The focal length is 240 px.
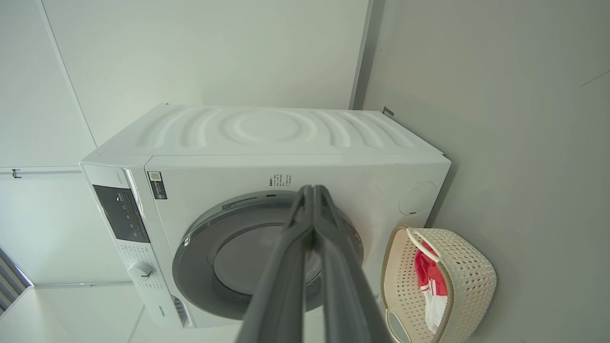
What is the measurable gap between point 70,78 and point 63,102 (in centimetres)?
6.1

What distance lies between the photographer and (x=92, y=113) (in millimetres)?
560

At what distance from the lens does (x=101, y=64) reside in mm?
528

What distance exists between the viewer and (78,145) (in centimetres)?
58.4

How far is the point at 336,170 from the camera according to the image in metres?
0.251

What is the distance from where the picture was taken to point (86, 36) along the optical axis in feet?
1.654

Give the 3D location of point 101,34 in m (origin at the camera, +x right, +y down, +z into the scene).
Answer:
(-0.450, -0.350, 0.504)

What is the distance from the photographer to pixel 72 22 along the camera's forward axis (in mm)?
491

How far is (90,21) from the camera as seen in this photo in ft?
1.619

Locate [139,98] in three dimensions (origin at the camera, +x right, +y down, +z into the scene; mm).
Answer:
(-409, -231, 580)

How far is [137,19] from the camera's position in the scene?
499 millimetres
